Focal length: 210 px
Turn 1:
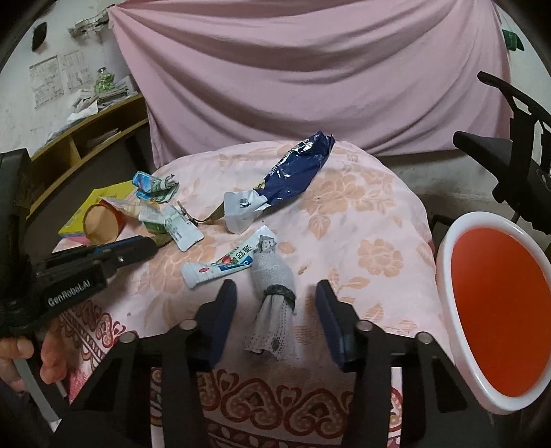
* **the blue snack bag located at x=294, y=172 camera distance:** 197 mm.
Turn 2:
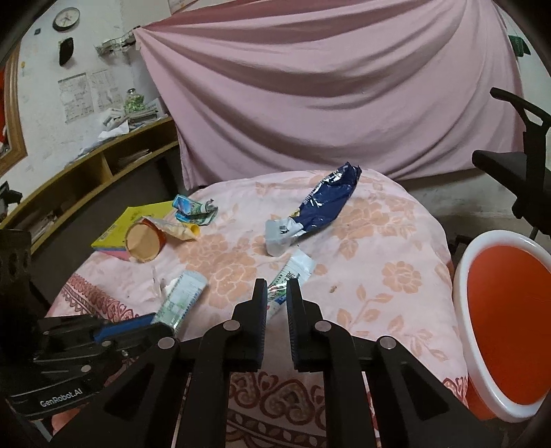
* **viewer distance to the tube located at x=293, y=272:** 172 mm.
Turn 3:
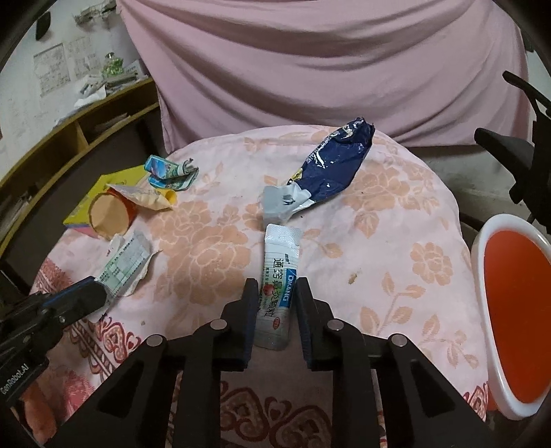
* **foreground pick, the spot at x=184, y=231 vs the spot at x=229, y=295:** The spot at x=229, y=295.
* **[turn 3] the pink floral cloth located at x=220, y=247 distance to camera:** 143 mm.
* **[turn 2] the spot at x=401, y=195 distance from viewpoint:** 223 mm.
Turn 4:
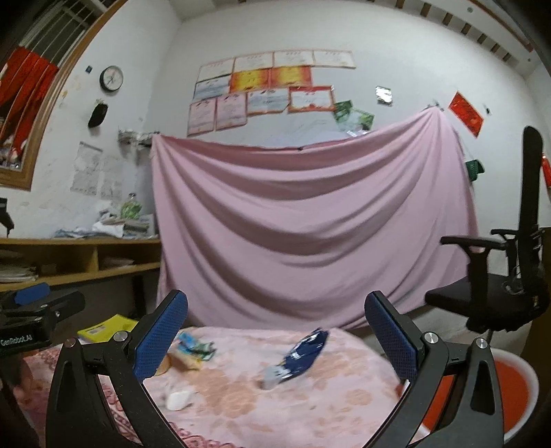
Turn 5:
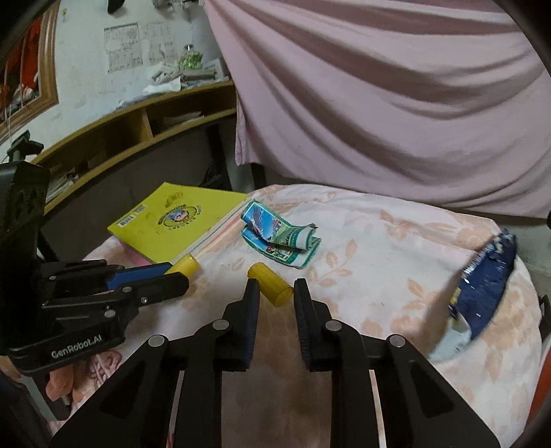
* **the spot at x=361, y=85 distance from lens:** 581 mm.
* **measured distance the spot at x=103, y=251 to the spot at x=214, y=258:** 206 mm.
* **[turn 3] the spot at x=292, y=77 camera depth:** 650 mm.
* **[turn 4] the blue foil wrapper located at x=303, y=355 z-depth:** 276 mm.
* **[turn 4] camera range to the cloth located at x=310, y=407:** 177 mm.
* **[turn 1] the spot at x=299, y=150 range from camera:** 210 mm.
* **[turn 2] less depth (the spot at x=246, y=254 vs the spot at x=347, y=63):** The spot at x=246, y=254.
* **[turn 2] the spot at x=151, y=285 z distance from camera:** 197 mm.
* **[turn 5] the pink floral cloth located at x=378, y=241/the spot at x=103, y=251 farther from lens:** The spot at x=103, y=251.
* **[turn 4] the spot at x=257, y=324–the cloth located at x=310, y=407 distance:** 836 mm.
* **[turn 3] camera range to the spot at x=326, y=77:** 628 mm.
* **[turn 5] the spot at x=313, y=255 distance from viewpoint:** 166 mm.
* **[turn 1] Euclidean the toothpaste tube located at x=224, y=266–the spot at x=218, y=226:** 55 mm.
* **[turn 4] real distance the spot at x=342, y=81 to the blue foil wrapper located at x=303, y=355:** 1429 mm.
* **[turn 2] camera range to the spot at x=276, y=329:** 131 mm.
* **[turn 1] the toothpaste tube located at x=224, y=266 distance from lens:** 140 mm.
